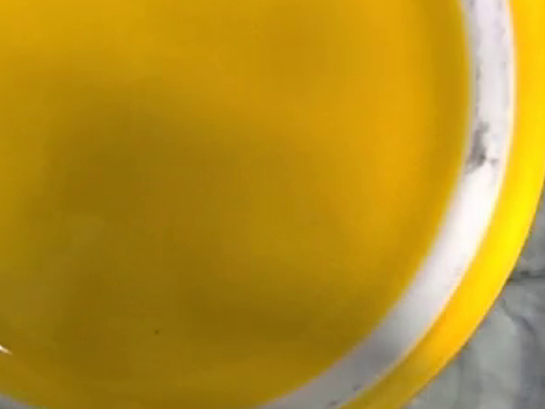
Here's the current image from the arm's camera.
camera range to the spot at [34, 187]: 8 centimetres.
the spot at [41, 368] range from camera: 8 centimetres.
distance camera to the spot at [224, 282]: 8 centimetres.
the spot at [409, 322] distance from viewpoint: 8 centimetres.
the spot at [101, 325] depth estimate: 8 centimetres.
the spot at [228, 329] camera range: 8 centimetres.
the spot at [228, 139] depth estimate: 8 centimetres.
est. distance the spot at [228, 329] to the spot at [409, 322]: 2 centimetres.
